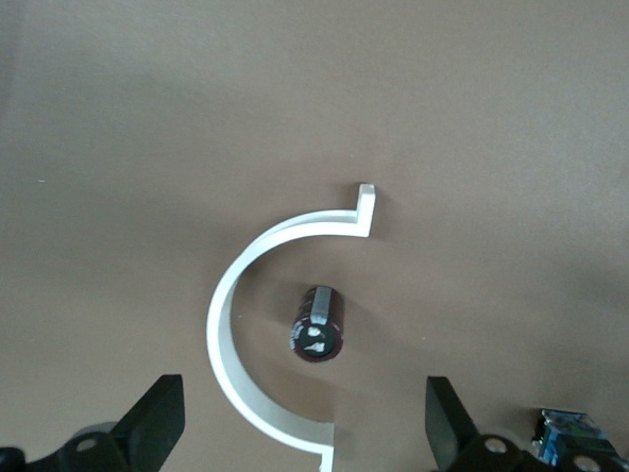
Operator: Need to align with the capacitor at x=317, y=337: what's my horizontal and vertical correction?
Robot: Just 0.1 inches to the right and 0.2 inches up.
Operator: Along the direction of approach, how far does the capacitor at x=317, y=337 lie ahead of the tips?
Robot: About 2.4 inches.
